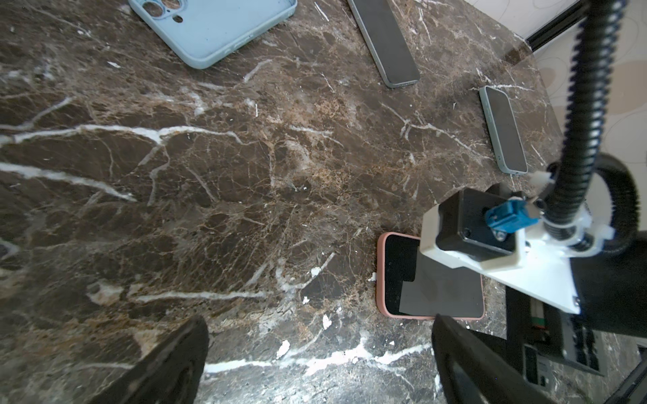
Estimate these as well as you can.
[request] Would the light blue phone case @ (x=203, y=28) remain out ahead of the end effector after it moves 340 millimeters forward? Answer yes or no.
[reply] no
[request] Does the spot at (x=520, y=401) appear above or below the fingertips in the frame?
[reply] The spot at (x=520, y=401) appears below the fingertips in the frame.
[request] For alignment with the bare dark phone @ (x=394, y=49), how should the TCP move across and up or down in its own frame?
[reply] The alignment correction needed for the bare dark phone @ (x=394, y=49) in the gripper frame is 106 millimeters right and 124 millimeters up.
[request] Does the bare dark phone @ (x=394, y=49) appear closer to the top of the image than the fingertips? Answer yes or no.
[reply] Yes.
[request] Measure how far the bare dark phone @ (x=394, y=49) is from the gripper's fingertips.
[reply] 345 millimeters away.
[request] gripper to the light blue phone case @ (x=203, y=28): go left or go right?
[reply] Hmm, left.
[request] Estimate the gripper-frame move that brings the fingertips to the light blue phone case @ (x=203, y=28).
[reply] Go 101 millimeters left, 127 millimeters up and 185 millimeters forward.
